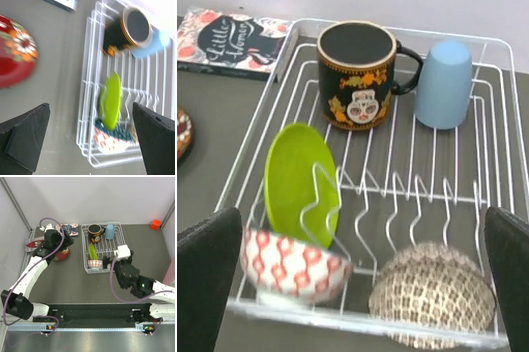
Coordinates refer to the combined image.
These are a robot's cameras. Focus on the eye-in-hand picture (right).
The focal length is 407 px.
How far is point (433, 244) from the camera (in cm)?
38.4
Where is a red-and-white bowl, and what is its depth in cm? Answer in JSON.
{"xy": [296, 266], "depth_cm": 35.0}
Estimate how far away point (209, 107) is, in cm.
61.8
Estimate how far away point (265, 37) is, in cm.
68.5
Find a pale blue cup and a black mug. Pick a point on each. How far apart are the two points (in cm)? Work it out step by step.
Pale blue cup: at (445, 83), depth ~ 53.8 cm
Black mug: at (358, 75), depth ~ 50.2 cm
Gap across the image ~ 11.4 cm
Depth gap = 53.8 - 50.2 = 3.6 cm
Straight-line distance = sqrt(gap across the image**2 + depth gap**2) = sqrt(11.4**2 + 3.6**2) = 12.0 cm
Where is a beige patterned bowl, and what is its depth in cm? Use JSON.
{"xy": [433, 298], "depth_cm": 34.6}
